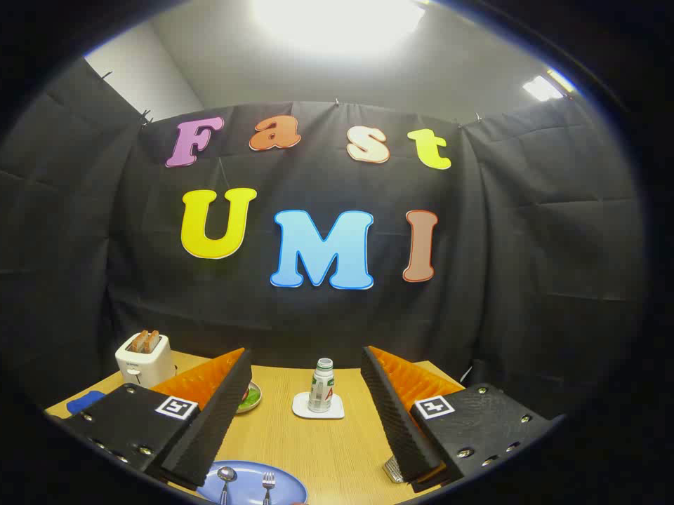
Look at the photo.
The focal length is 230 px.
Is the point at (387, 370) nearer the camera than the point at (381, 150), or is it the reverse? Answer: the point at (387, 370)
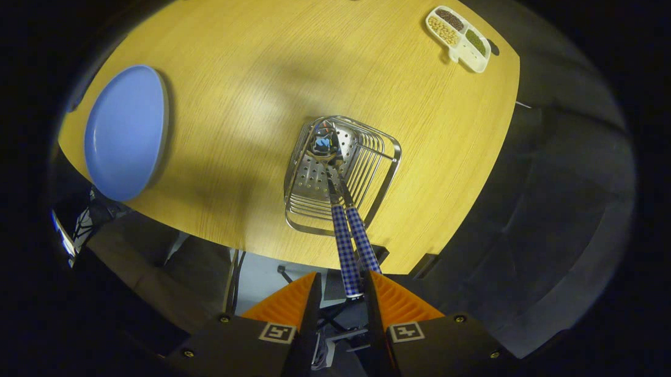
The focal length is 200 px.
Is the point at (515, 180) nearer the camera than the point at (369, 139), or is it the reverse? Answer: the point at (369, 139)
